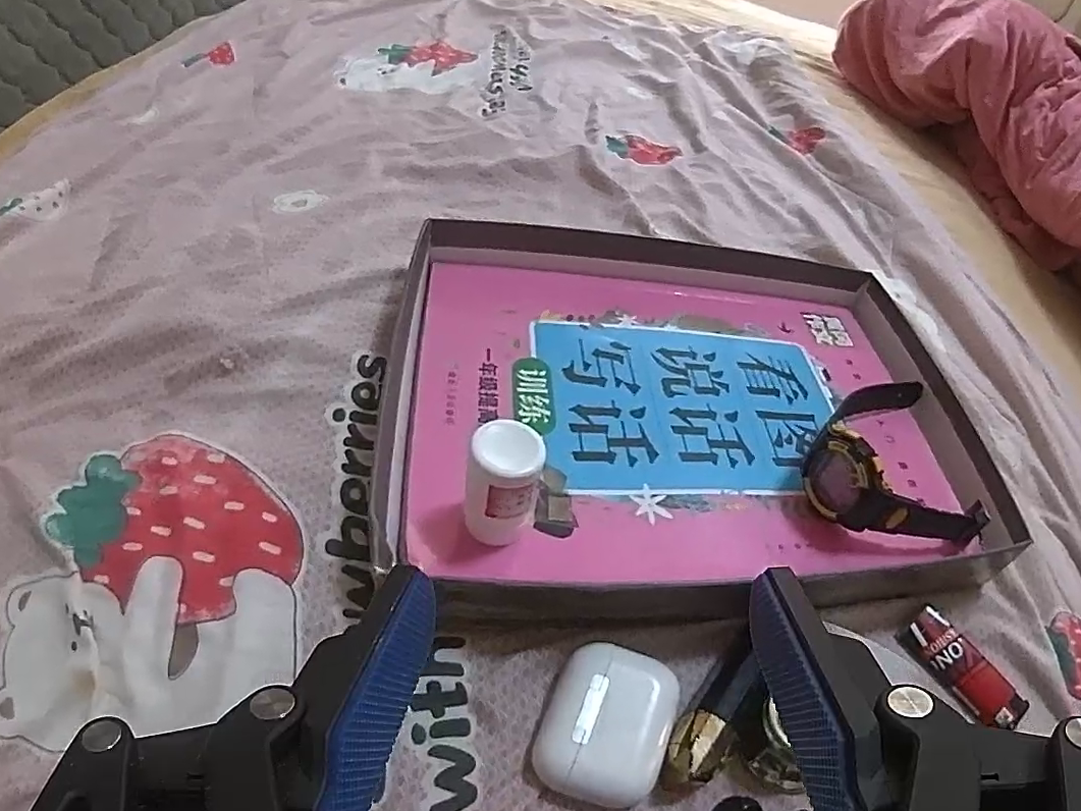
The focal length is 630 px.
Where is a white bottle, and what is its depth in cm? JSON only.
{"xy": [502, 483], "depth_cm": 21.4}
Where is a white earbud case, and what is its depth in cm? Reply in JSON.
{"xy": [604, 725], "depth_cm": 19.6}
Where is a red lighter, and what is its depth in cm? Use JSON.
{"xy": [966, 664], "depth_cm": 24.2}
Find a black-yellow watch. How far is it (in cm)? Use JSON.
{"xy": [854, 476], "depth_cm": 26.4}
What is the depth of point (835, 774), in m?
0.07
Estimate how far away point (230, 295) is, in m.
0.29
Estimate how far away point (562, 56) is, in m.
0.66
